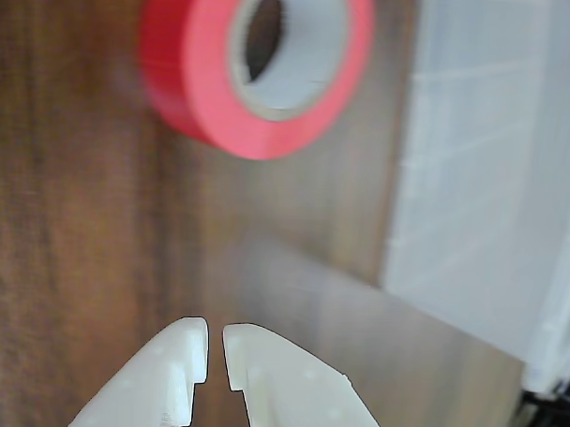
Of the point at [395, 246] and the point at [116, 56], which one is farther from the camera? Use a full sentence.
Between the point at [116, 56] and the point at [395, 246], the one lying at greater depth is the point at [395, 246].
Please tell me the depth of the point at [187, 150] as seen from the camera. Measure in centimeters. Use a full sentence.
The image puts the point at [187, 150] at a depth of 14.6 cm.
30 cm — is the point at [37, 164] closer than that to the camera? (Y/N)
Y
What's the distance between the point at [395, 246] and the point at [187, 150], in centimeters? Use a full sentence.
Going straight from the point at [395, 246] to the point at [187, 150] covers 12.8 cm.
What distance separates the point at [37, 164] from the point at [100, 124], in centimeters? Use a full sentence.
The point at [37, 164] and the point at [100, 124] are 2.5 cm apart.
